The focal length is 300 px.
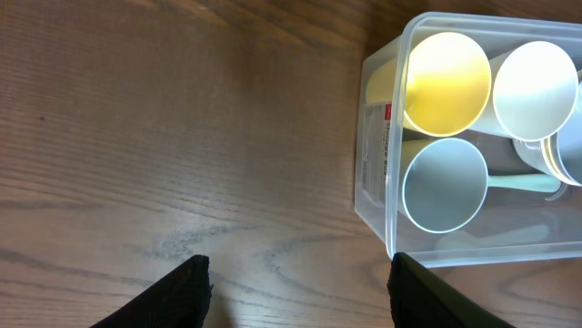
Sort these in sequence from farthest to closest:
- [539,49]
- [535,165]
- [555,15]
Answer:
[555,15] → [535,165] → [539,49]

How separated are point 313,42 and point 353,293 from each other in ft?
0.893

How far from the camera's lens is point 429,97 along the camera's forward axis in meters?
0.270

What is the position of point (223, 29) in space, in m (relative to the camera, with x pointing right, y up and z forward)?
(-0.064, 0.122, 0.265)

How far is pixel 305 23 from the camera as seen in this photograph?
0.278m

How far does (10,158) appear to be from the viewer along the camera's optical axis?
247mm

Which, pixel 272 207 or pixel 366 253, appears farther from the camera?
pixel 366 253

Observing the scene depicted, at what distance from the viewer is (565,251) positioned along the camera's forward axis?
0.944 ft

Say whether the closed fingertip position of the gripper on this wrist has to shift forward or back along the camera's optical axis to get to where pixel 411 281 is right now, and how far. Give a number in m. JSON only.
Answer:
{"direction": "back", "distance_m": 0.019}

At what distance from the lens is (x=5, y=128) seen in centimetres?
24.3

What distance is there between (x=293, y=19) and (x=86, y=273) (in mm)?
306

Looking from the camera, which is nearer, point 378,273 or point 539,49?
point 539,49

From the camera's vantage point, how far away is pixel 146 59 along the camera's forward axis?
0.257 m

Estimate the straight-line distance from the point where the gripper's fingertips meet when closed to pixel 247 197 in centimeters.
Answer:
20.3

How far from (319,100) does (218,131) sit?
4.03 inches

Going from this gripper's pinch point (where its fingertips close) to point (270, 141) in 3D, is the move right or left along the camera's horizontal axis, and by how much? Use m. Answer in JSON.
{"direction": "left", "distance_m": 0.022}

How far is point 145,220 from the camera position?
27.7 cm

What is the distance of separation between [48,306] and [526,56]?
0.465m

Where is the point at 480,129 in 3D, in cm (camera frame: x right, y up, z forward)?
(16.7, 3.1, 26.2)

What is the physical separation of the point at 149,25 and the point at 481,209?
39.8cm

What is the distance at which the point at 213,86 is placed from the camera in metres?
0.271

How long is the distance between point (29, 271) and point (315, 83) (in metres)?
0.314

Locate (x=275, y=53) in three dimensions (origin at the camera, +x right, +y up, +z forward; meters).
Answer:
(-0.017, 0.105, 0.277)

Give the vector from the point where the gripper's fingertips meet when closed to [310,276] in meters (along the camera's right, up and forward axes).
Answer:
(0.019, -0.087, 0.224)

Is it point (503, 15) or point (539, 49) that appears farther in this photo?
point (503, 15)

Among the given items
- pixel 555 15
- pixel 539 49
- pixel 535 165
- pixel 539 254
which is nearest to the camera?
pixel 539 49

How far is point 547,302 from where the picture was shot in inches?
15.53
